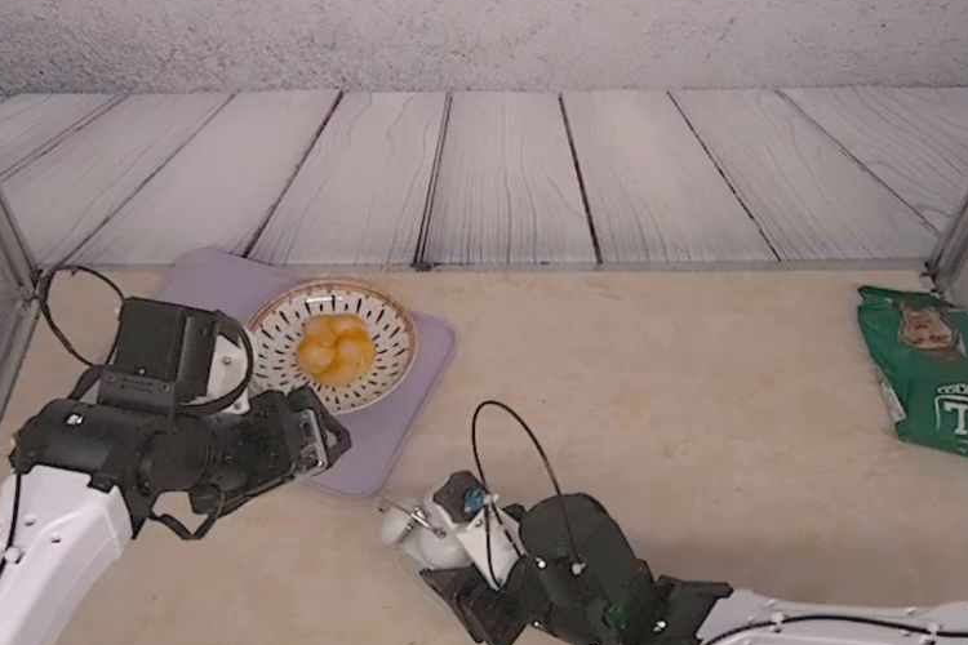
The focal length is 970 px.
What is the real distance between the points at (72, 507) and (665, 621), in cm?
38.9
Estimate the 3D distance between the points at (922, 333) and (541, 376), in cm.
45.5
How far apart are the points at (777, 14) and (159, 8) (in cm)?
63.9
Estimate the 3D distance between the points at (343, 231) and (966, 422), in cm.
74.0
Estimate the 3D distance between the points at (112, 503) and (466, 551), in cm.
31.3
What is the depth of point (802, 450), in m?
1.065
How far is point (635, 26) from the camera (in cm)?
101.7
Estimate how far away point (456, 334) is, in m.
1.169
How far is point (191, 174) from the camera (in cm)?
116.3
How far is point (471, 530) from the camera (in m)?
0.732
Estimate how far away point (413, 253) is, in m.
1.258
